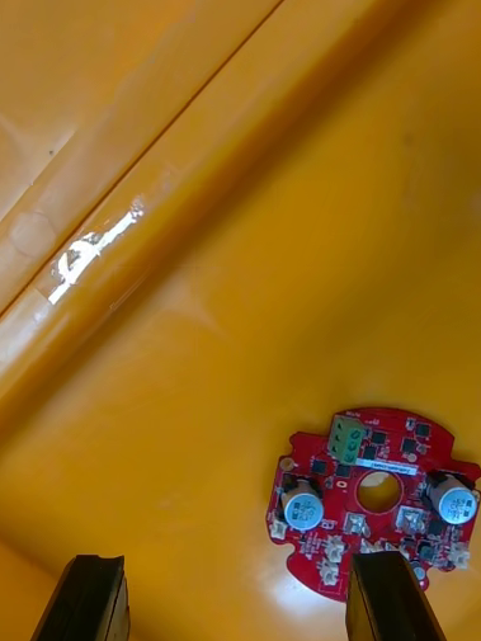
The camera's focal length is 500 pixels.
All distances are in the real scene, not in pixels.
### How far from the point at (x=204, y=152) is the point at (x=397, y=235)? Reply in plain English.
I'd say 10 centimeters.

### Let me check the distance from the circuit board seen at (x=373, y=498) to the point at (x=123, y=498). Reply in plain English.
About 11 centimeters, straight-line.

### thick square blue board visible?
no

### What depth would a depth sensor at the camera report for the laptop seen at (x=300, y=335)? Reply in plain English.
There isn't a laptop in this view.

